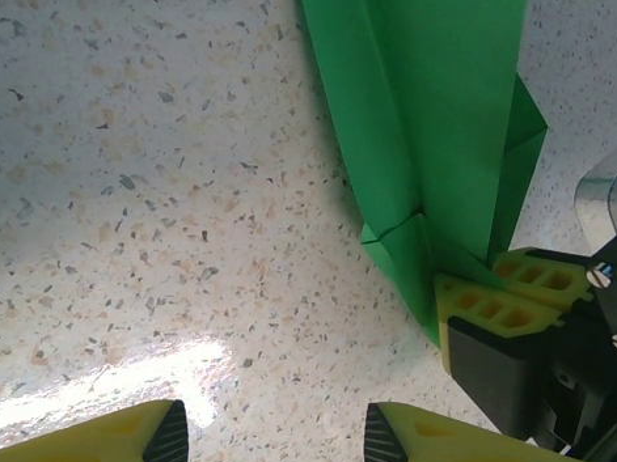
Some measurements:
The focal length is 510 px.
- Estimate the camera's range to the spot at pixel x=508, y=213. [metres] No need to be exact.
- Roughly 0.21 m.
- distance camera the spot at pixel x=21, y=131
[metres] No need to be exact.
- Roughly 0.12 m.
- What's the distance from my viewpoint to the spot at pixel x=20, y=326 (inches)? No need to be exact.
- Roughly 5 in.
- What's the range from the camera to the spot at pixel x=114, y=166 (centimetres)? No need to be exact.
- Roughly 13 cm.
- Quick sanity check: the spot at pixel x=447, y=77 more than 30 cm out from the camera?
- Nope.
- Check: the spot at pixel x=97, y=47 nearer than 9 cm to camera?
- Nope.
